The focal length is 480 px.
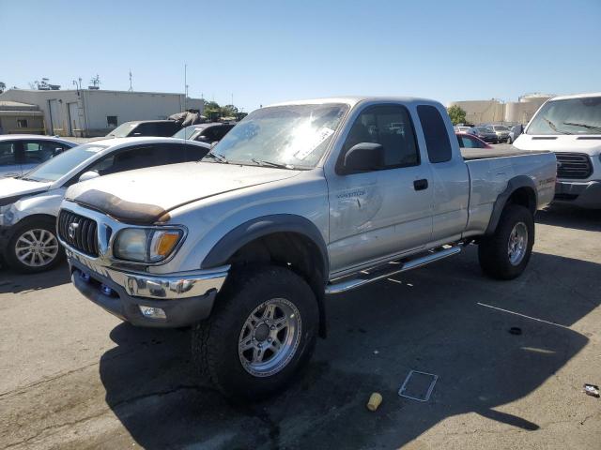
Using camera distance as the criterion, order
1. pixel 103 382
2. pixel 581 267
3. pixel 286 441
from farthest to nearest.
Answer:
pixel 581 267 > pixel 103 382 > pixel 286 441

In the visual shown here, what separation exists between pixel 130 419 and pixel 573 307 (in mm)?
4283

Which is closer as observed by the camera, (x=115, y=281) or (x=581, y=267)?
(x=115, y=281)

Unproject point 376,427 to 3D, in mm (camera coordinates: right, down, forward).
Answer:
(464, 1249, 2975)

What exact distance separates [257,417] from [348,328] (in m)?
1.56

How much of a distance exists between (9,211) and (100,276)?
366cm

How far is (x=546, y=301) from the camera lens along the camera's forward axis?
16.6 ft

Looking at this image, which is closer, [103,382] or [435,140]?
[103,382]

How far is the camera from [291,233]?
341 centimetres

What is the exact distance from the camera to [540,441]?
285 centimetres

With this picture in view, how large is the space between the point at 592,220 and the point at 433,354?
7175mm

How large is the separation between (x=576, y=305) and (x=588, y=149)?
16.0 ft

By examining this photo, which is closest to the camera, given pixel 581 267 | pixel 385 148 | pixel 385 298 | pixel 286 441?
pixel 286 441

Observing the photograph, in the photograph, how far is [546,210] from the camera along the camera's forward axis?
34.2 feet

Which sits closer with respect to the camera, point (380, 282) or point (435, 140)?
point (435, 140)

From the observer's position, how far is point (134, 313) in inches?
114

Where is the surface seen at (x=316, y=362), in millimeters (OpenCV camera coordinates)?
(129, 1081, 3805)

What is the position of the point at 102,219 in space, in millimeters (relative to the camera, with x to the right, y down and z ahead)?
(-1260, -33, 3086)

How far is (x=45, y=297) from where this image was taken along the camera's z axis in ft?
17.3

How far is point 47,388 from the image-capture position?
3.45m

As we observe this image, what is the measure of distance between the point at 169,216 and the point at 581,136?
891cm

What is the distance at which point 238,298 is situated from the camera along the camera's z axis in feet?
9.81

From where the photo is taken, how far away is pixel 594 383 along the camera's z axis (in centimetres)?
347
